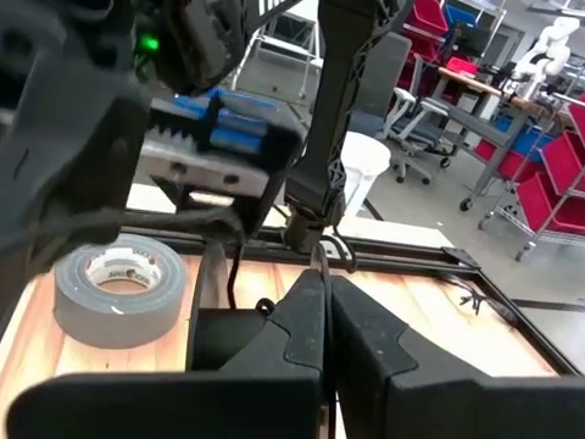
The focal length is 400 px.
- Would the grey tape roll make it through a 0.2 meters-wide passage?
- yep
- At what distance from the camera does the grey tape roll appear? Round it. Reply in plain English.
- The photo places the grey tape roll at a depth of 0.38 meters.
